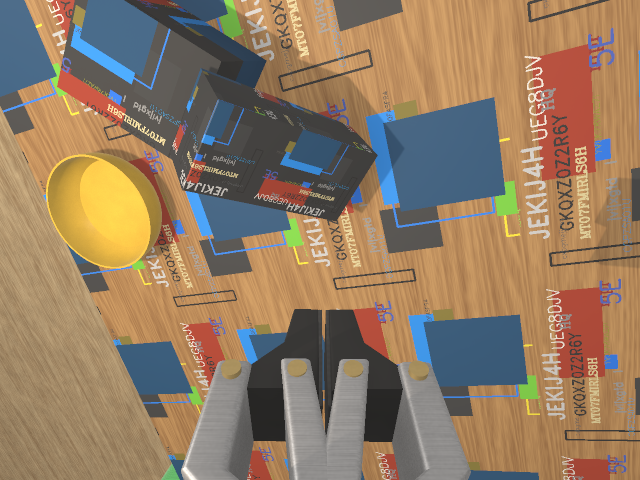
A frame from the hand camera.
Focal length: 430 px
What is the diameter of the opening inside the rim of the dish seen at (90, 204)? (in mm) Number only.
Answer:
97
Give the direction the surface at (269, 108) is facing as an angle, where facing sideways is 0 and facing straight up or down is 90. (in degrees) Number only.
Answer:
0
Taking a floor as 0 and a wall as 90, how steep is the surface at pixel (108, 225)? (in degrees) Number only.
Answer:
0
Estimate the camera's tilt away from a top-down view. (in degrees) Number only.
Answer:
27
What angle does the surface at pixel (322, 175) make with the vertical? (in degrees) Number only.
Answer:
47
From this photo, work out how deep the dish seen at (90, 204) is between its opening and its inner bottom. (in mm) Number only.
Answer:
27
